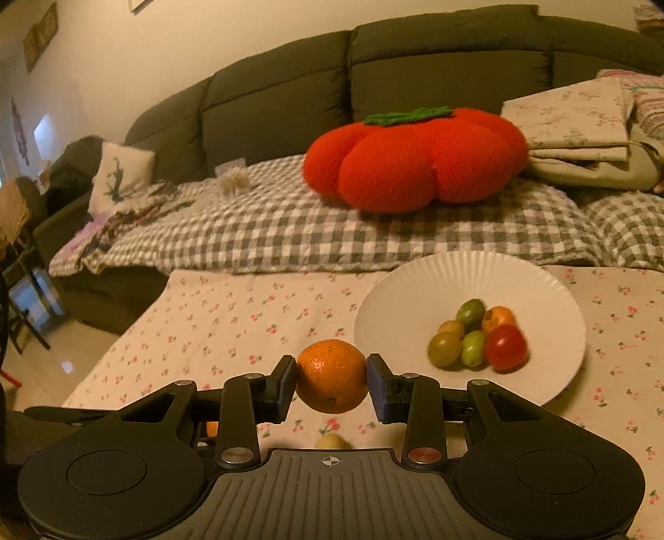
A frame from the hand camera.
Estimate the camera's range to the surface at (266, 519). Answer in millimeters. 39 mm
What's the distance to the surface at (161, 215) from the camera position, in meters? 0.821 m
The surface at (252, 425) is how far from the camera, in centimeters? 6.8 cm
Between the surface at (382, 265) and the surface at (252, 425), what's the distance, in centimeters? 33.6 cm
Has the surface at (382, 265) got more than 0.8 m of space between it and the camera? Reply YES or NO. NO
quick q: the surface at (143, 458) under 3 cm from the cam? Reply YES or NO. NO
